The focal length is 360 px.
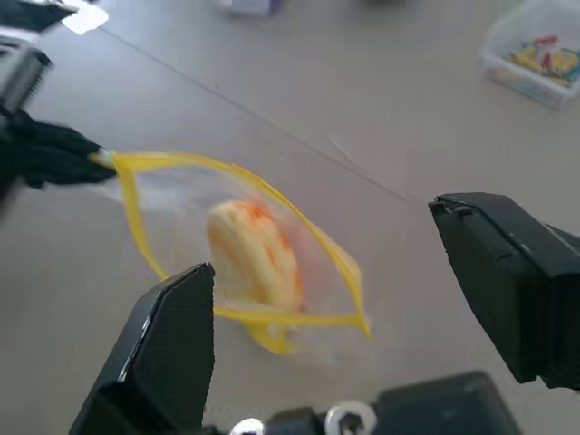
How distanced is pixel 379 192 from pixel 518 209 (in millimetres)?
292

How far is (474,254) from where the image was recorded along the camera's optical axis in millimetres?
74

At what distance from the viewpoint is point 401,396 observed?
53 millimetres

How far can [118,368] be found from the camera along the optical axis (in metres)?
0.065

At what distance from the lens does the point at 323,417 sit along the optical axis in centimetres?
6.1

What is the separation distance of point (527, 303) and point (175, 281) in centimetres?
7.7

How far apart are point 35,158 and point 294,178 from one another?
0.220 metres

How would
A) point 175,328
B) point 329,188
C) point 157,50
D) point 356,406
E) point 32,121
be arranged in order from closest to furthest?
point 356,406 → point 175,328 → point 32,121 → point 329,188 → point 157,50

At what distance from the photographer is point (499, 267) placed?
6.6 cm

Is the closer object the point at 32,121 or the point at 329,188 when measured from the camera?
the point at 32,121

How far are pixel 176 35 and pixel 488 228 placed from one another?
565mm

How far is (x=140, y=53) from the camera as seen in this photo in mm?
498

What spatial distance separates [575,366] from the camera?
0.062 m

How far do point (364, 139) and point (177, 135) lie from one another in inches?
8.38

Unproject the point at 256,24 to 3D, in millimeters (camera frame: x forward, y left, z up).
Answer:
(541, 45, 293)

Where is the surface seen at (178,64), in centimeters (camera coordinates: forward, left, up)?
(48.5, 14.6, 20.8)

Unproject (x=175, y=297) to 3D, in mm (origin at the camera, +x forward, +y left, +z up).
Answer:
(85, 26, -19)

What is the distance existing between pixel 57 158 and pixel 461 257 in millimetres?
252

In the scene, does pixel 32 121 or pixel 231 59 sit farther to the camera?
pixel 231 59

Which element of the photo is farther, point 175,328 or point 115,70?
point 115,70

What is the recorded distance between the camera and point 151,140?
0.397 meters

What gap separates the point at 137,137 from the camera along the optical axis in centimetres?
40.1

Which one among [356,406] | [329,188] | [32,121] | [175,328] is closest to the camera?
[356,406]
